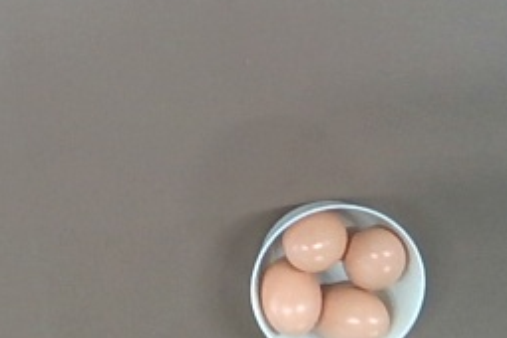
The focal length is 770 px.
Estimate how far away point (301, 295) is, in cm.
51.7
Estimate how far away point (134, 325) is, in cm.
57.4
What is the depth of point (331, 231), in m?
0.517
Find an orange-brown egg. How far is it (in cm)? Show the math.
Position in the image: (356, 315)
Opposite edges: (322, 311), (389, 319)
Span in pixels = √((389 - 322)² + (319 - 311)²) = 67 px
Actual span ≈ 4.5 cm
Distance = focal length · actual span / span in pixels = 770 · 4.5 / 67 = 51.7 cm
